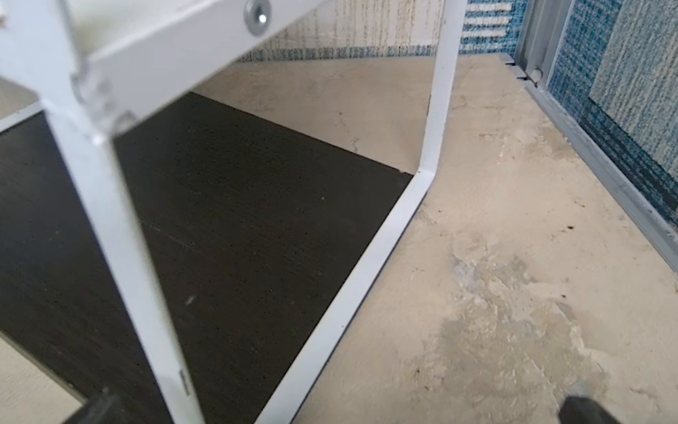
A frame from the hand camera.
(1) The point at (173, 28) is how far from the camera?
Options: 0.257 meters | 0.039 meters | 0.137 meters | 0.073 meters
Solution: 0.073 meters
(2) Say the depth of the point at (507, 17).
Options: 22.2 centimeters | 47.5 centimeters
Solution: 47.5 centimeters
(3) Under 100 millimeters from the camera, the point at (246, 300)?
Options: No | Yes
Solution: No
